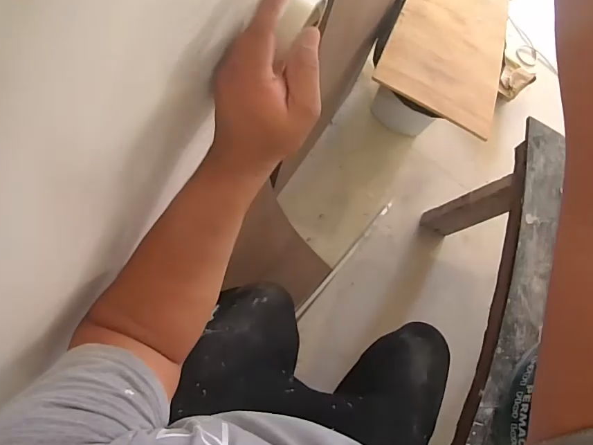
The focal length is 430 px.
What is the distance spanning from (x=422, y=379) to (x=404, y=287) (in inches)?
17.29

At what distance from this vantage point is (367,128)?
3.790 ft

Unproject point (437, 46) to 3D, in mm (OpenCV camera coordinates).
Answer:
(290, -345, 769)

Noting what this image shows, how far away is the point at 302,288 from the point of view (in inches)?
39.48

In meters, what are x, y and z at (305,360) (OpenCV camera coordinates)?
(0.024, 0.318, 0.945)

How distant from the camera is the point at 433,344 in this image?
68.5 centimetres

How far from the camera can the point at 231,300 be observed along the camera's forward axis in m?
0.705

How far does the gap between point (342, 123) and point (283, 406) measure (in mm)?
828

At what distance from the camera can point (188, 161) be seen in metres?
0.391

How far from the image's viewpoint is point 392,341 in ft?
2.256

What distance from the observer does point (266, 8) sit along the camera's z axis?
0.268m

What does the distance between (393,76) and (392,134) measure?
437 mm

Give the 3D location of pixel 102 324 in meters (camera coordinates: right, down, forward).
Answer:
(-0.168, 0.094, 0.340)

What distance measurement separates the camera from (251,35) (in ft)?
0.908

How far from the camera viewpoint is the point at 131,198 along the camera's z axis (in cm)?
34.7
